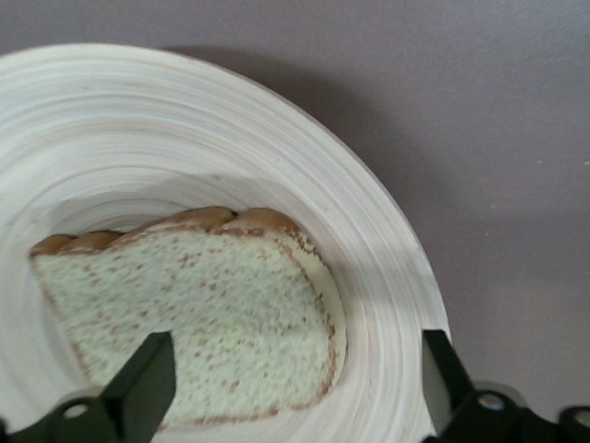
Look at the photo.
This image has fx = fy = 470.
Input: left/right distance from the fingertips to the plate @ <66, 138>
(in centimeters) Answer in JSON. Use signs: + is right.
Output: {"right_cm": -10.5}
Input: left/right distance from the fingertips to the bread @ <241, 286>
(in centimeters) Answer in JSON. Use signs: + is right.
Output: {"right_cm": -2.7}
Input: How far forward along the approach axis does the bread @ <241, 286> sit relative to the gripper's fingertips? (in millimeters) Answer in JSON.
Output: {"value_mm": 45}
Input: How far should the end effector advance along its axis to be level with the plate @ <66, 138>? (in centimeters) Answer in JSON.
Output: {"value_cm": 5.2}
